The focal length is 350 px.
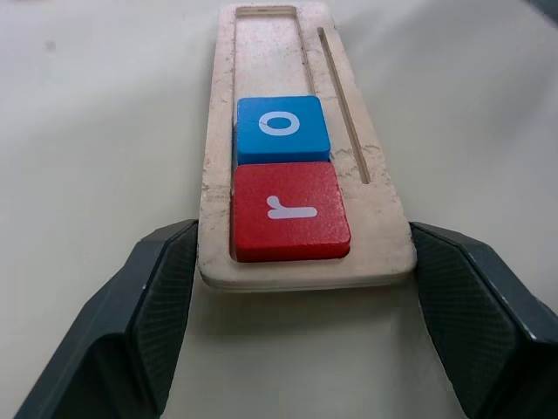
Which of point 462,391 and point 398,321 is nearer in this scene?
point 462,391

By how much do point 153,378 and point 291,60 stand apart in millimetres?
142

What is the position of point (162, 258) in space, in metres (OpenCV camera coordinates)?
(-0.025, 0.010, 0.072)

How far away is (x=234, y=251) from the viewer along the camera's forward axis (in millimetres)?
93

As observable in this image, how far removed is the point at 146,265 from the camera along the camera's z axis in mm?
69

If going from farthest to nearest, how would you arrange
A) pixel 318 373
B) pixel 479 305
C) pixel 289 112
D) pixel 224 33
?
pixel 224 33
pixel 289 112
pixel 318 373
pixel 479 305

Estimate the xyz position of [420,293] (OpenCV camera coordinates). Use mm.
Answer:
(37, 22, 90)

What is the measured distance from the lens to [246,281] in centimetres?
8.7

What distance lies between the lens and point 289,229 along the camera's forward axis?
0.09m

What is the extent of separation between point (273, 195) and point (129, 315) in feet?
0.17

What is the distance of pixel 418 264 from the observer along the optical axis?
92mm

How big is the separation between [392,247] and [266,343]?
43 mm

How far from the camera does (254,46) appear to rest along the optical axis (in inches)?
6.55

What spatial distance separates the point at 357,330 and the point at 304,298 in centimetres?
1.7

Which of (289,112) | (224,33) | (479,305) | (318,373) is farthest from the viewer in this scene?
(224,33)

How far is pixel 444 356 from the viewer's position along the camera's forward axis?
7.8 cm

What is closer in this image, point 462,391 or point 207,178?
point 462,391

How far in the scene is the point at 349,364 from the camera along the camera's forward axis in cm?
9.0

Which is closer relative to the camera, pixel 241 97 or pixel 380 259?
pixel 380 259

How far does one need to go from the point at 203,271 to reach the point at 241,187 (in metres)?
0.03

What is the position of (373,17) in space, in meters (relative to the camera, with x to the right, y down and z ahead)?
(0.054, -0.114, 0.201)

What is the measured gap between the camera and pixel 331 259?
3.59 inches

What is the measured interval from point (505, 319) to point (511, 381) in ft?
0.04
